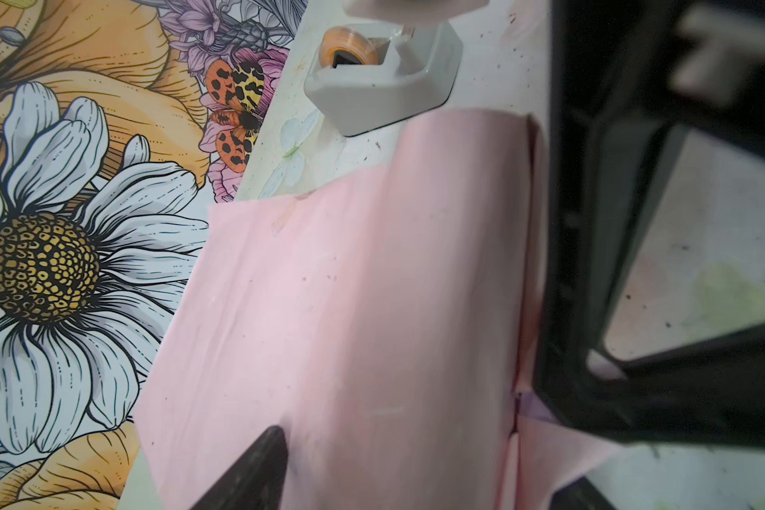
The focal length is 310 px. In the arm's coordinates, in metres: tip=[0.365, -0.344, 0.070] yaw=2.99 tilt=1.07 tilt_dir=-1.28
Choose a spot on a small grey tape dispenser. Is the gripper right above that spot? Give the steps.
Small grey tape dispenser: at (384, 72)
Going straight down, the gripper lands at: (482, 441)
Gap right in the image ≈ -0.028 m
Gap up in the image ≈ 0.212 m
Image right, in the arm's axes = (cos(yaw), sin(yaw)) = (cos(2.99), sin(2.99)) = (-0.989, 0.151)
Image up, in the arm's axes = (-sin(yaw), cos(yaw)) = (-0.151, -0.989)
Move = gap right × image right + gap up × image up = -0.028 × (-0.989, 0.151) + 0.212 × (-0.151, -0.989) = (-0.004, -0.214) m
New position = tip + move = (0.365, -0.344) + (-0.004, -0.214) = (0.361, -0.558) m
Distance to move = √((-0.004)² + (-0.214)²) = 0.214 m
Lined up (within 0.02 m)? 0.214 ≥ 0.02, so no
